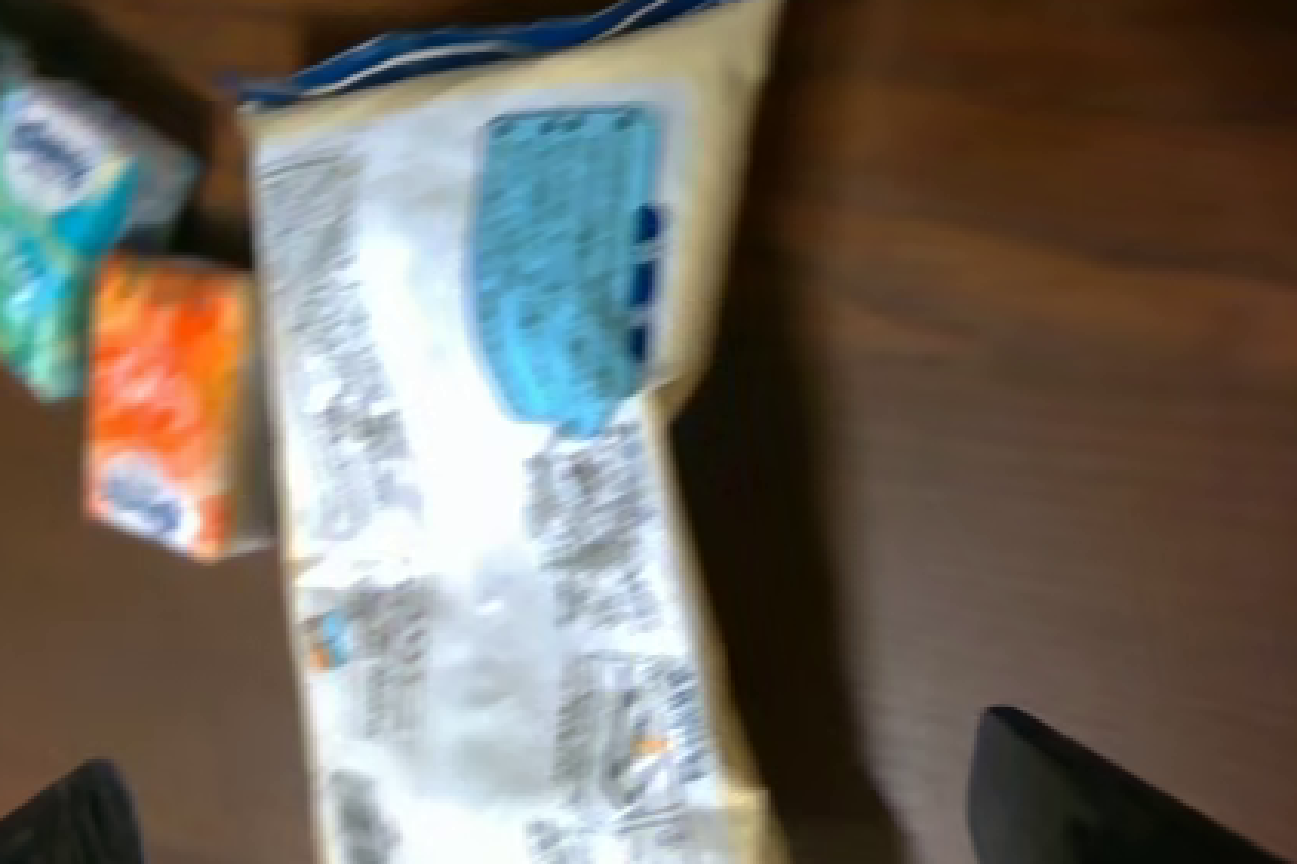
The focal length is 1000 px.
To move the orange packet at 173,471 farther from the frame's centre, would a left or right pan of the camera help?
right

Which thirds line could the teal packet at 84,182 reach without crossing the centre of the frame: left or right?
left

